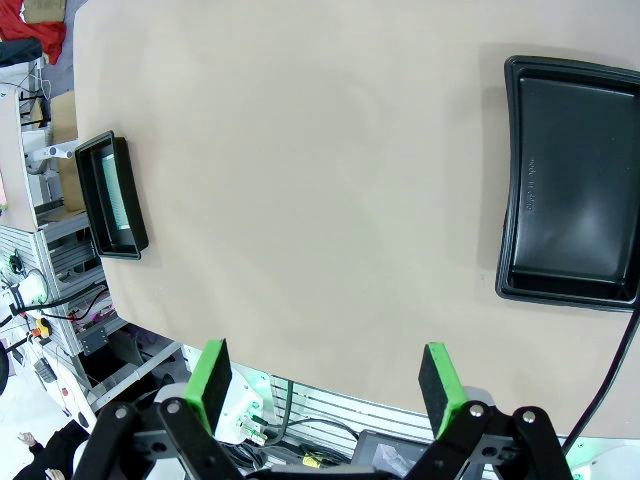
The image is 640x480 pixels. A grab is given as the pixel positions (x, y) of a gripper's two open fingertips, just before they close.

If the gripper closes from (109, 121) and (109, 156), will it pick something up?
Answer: Yes

